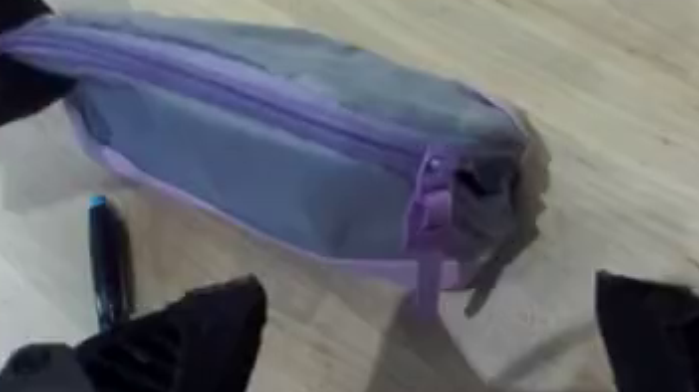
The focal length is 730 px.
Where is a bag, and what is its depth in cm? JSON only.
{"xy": [347, 152], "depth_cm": 21.9}
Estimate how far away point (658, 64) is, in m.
0.284
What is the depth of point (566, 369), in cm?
28.2
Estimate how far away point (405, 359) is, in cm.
30.3
